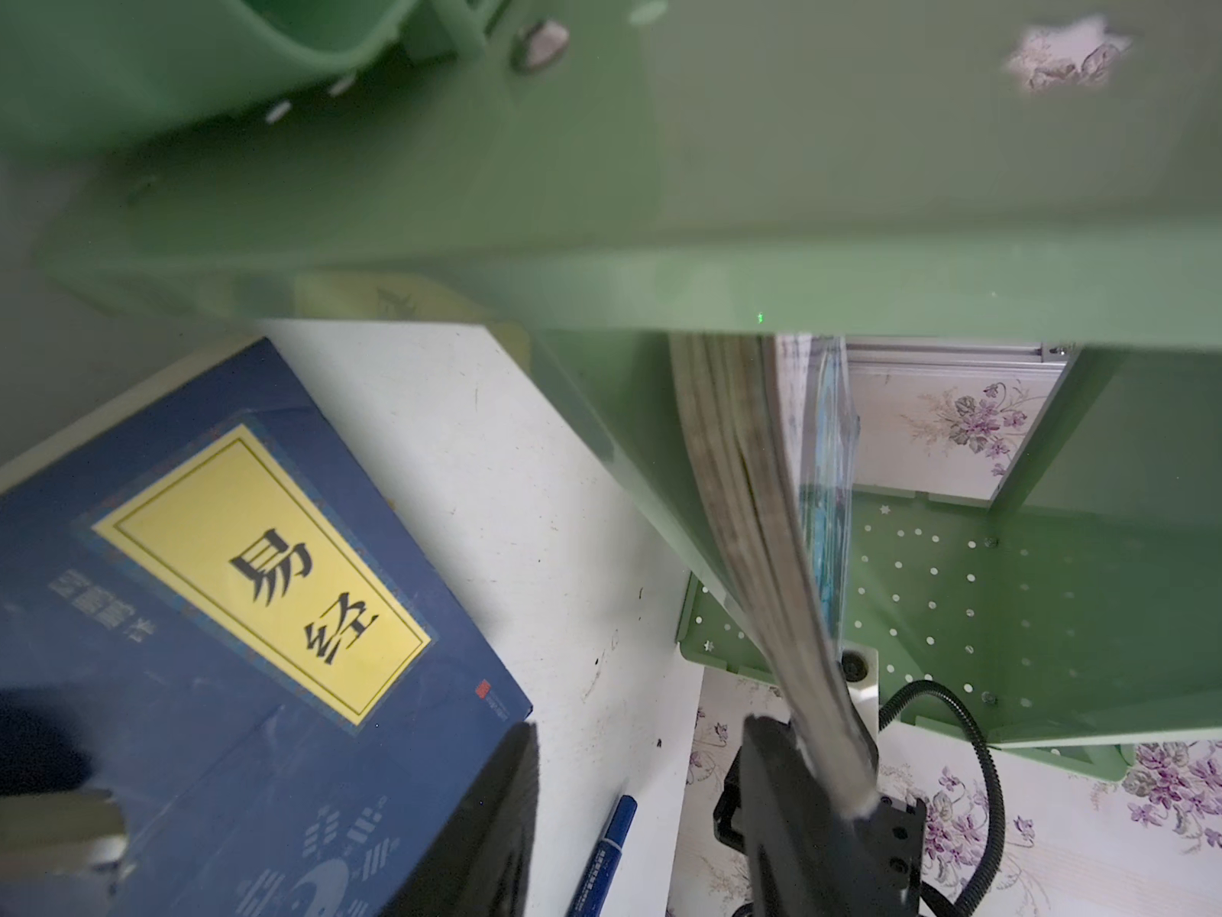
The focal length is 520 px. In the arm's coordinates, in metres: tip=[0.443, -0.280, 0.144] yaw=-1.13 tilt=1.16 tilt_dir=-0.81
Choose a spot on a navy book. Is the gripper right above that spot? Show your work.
Navy book: at (225, 594)
Going straight down, the gripper lands at: (294, 632)
Offset right in the picture ≈ -0.015 m
Offset up in the picture ≈ 0.016 m
Picture right, in the arm's axes = (cos(yaw), sin(yaw)) = (cos(-1.13), sin(-1.13)) = (0.427, -0.904)
Picture up, in the arm's axes = (-sin(yaw), cos(yaw)) = (0.904, 0.427)
Move = offset right · picture right + offset up · picture up = -0.015 · (0.427, -0.904) + 0.016 · (0.904, 0.427) = (0.008, 0.020) m
Target = tip + move = (0.443, -0.280) + (0.008, 0.020) = (0.451, -0.260) m
Distance to move = √(0.008² + 0.020²) = 0.022 m
Lined up (within 0.02 m)? 0.022 ≥ 0.02, so no
